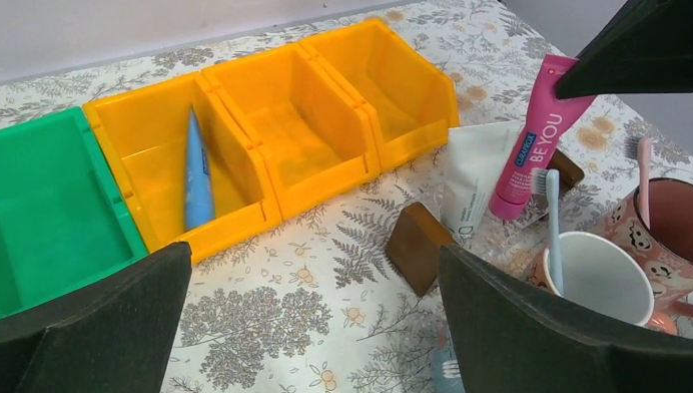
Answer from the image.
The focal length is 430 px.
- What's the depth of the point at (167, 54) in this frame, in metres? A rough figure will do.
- approx. 0.58 metres
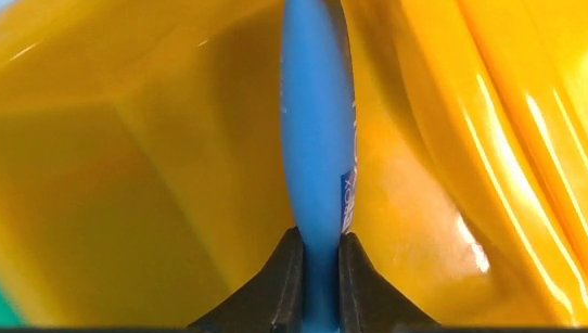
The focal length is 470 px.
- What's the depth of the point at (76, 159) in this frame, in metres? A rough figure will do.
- approx. 0.15 metres
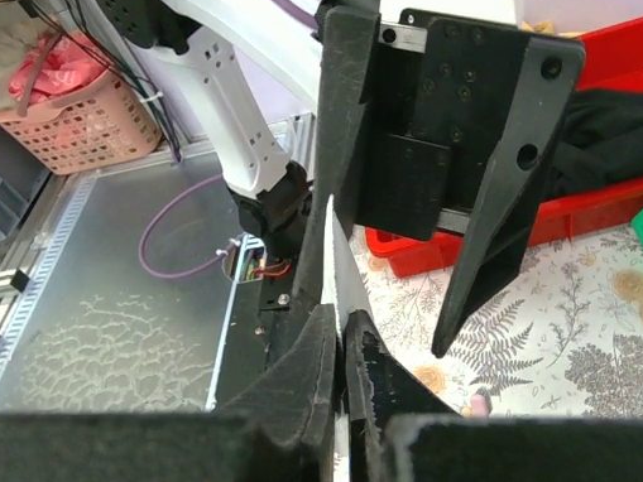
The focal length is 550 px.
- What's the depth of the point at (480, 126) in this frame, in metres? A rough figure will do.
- approx. 0.23 metres
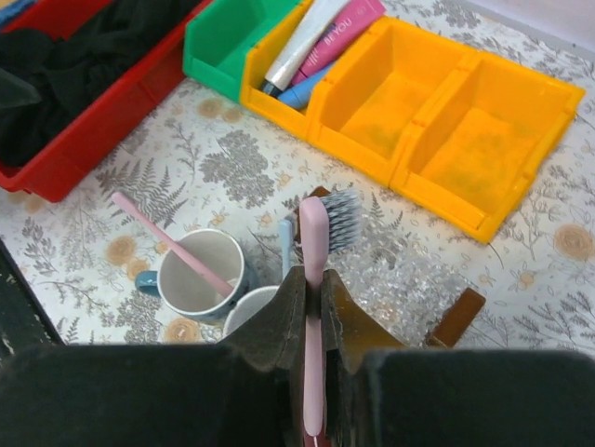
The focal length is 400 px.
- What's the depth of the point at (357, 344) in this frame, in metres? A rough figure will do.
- approx. 0.08 metres
